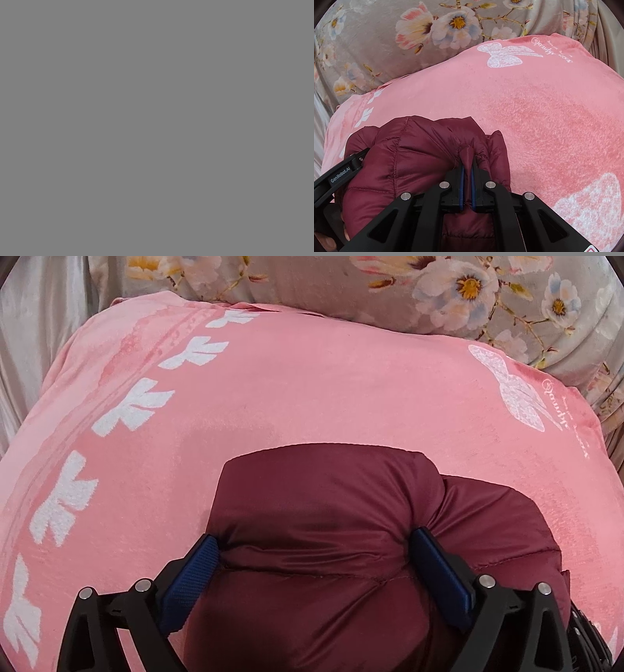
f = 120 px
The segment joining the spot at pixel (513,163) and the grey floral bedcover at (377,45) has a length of 633 millimeters.
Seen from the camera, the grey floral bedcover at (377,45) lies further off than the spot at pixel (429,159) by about 240 millimeters.
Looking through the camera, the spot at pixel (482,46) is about 473 millimeters away.
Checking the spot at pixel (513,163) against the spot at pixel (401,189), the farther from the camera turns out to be the spot at pixel (513,163).
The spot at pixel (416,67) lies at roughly 516 millimeters from the camera.
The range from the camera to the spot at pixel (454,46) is 475 millimeters.
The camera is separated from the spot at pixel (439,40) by 426 millimeters.
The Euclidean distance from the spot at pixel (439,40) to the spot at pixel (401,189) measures 543 millimeters.
